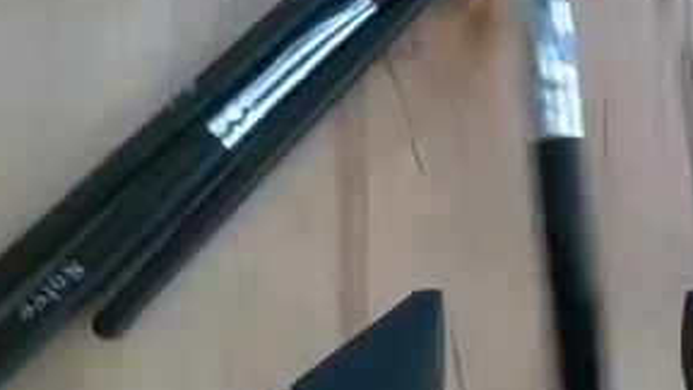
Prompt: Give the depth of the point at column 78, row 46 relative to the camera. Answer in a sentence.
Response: Relative to the camera, the point at column 78, row 46 sits at a depth of 15.4cm.

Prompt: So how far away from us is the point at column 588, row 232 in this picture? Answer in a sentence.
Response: The range from the camera to the point at column 588, row 232 is 16.4cm.

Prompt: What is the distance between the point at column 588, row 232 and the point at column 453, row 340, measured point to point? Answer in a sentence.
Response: The real-world distance between the point at column 588, row 232 and the point at column 453, row 340 is approximately 3.8cm.

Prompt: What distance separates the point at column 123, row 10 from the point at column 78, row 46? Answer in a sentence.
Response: The Euclidean distance from the point at column 123, row 10 to the point at column 78, row 46 measures 1.1cm.

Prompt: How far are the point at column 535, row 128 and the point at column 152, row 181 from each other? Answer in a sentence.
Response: The point at column 535, row 128 and the point at column 152, row 181 sit about 7.7cm from each other.

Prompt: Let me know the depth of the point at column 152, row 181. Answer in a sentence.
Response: The range from the camera to the point at column 152, row 181 is 14.7cm.

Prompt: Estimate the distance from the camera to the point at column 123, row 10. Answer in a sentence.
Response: From the lens, the point at column 123, row 10 is about 15.6cm away.

